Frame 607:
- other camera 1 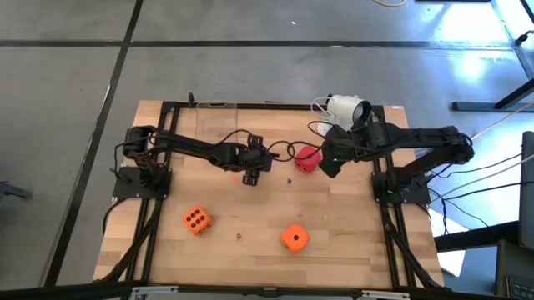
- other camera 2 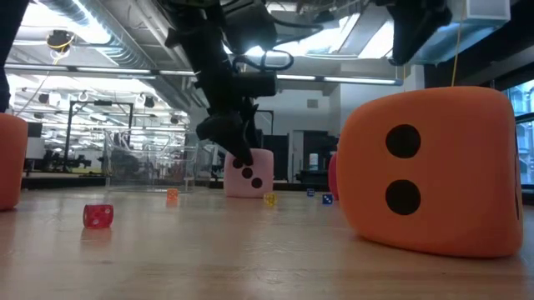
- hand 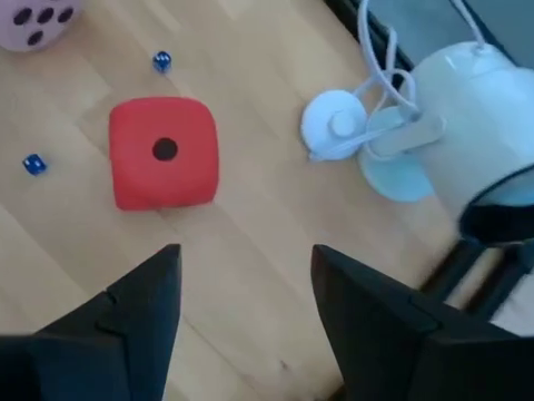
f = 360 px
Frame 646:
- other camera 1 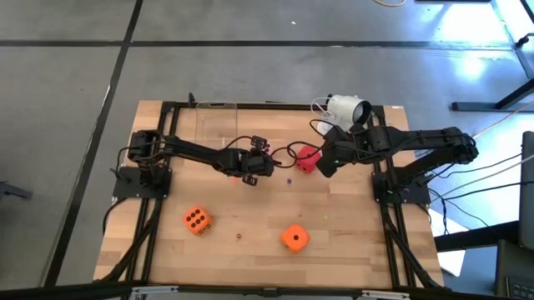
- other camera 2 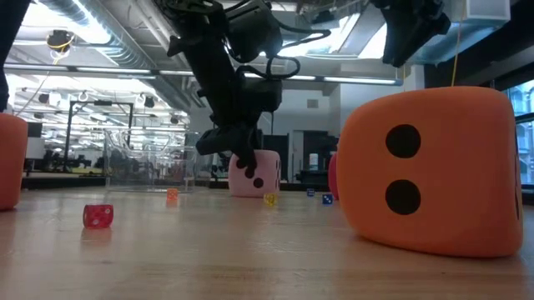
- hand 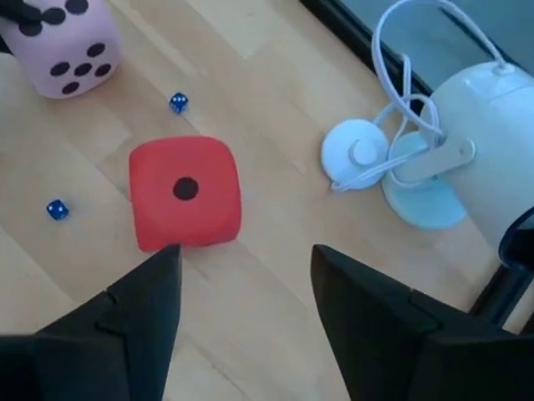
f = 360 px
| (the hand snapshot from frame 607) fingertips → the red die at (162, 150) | 17 cm |
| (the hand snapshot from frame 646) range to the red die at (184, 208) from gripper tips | 15 cm |
